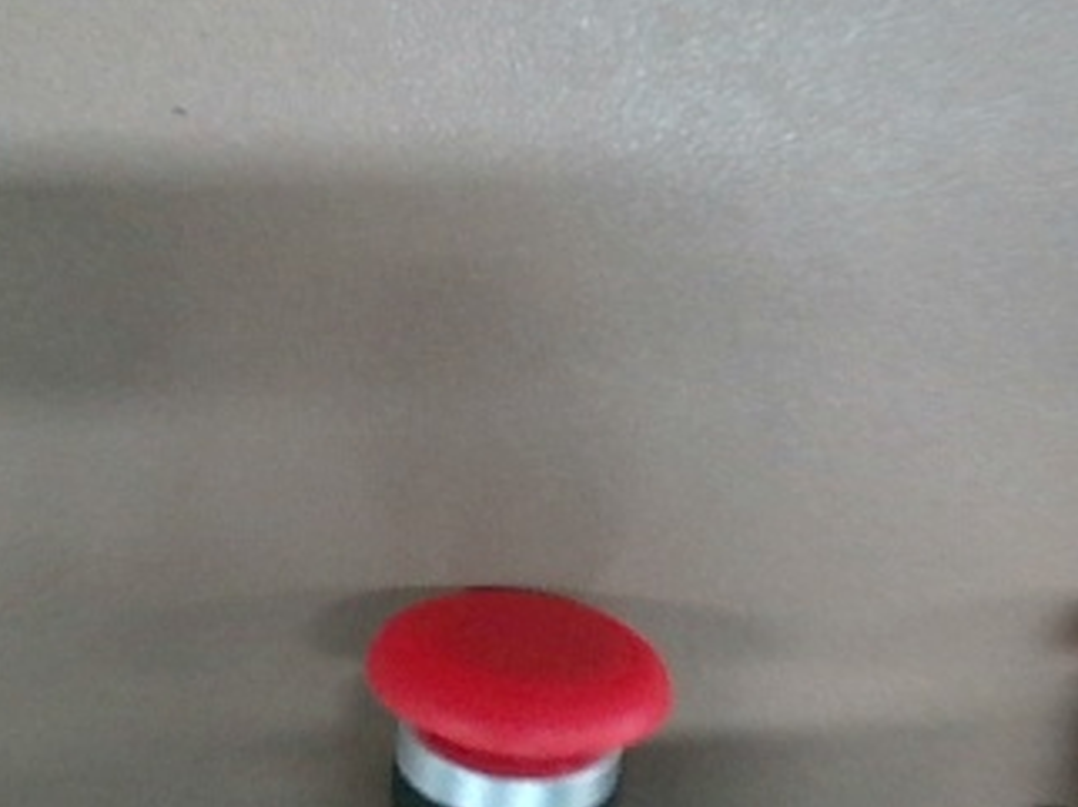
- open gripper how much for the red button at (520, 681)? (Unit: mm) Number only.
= 37
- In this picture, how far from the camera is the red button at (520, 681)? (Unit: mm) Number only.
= 156
